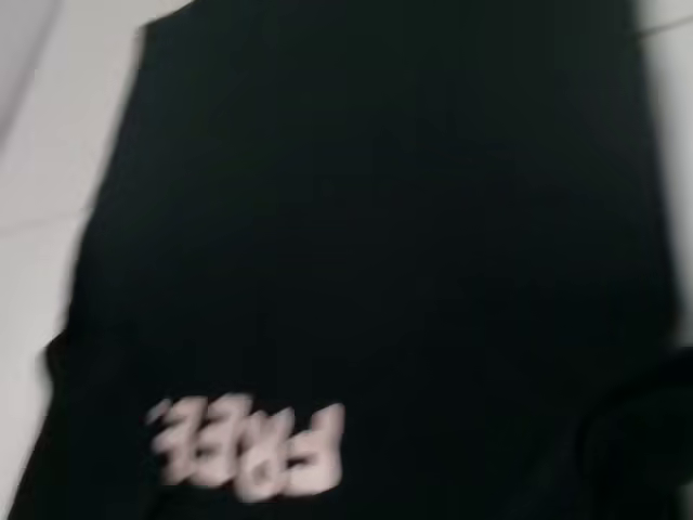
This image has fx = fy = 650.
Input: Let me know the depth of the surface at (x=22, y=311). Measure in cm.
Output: 65.1
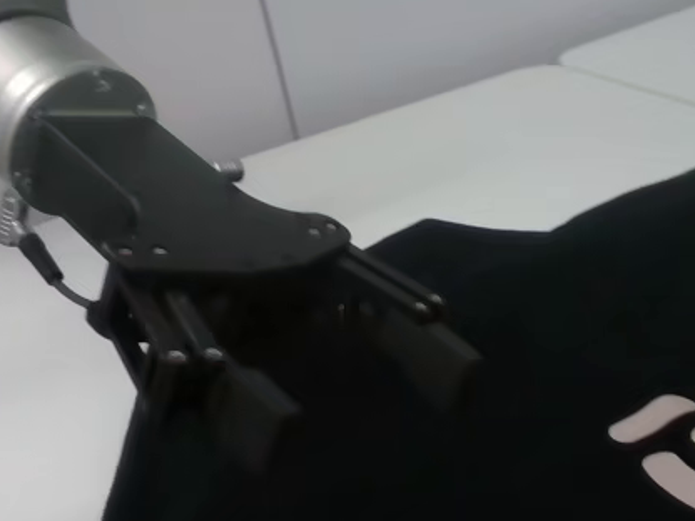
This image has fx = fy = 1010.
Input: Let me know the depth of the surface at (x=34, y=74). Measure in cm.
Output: 33.1
